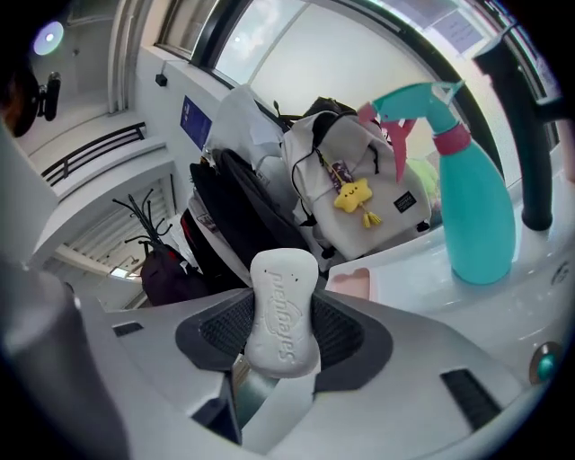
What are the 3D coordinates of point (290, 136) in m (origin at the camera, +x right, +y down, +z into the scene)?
(0.017, -0.302, 0.410)

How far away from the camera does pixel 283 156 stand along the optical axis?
1.359ft

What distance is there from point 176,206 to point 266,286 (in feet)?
9.739

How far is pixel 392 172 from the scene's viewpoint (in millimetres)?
238

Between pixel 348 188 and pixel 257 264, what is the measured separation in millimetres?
277

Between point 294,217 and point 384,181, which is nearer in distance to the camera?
point 384,181

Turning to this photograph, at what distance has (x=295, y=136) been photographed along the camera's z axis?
15.77 inches

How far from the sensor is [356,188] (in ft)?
0.916

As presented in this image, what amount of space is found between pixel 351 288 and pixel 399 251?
0.098m

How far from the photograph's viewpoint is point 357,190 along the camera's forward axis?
0.278 m

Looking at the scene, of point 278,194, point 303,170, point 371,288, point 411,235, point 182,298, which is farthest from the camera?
point 278,194

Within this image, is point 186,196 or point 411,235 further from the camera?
point 186,196

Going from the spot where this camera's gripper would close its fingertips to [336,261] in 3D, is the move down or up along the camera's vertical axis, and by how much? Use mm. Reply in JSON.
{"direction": "down", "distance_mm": 67}

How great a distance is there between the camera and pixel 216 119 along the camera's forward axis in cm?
53.8

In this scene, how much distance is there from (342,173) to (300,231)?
29.4 centimetres

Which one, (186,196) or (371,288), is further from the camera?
(186,196)

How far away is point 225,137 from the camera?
0.546 meters

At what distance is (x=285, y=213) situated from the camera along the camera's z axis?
0.567 m

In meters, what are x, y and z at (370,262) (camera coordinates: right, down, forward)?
(0.145, 0.064, 0.205)

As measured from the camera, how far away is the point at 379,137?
0.229 m

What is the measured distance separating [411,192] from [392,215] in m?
0.064

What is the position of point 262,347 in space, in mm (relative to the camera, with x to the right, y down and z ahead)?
(-15, 81, 72)

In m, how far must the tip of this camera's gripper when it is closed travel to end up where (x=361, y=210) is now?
0.266

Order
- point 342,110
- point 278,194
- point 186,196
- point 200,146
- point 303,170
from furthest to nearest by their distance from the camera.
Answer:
point 186,196 > point 200,146 > point 278,194 > point 342,110 > point 303,170

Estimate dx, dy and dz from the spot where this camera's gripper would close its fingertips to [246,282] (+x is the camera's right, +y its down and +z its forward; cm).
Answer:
(-19.0, 23.6, 53.4)

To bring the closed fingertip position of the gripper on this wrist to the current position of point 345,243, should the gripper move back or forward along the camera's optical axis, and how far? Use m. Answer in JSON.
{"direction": "forward", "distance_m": 0.192}

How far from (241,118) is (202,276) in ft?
2.586
